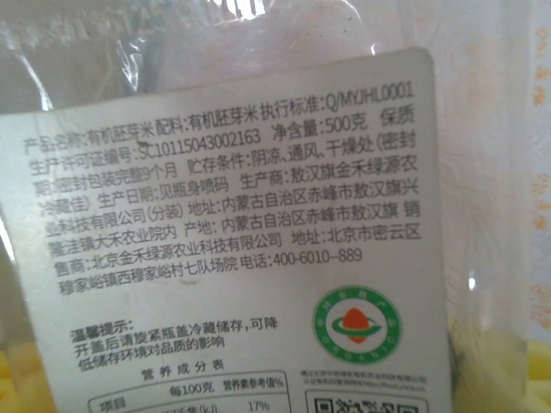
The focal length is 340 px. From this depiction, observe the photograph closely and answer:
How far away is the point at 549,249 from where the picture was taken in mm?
253

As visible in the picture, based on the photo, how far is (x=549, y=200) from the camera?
0.792 feet

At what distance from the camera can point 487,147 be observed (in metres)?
0.253

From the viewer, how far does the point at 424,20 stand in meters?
0.253

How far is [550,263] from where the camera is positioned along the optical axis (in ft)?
0.843
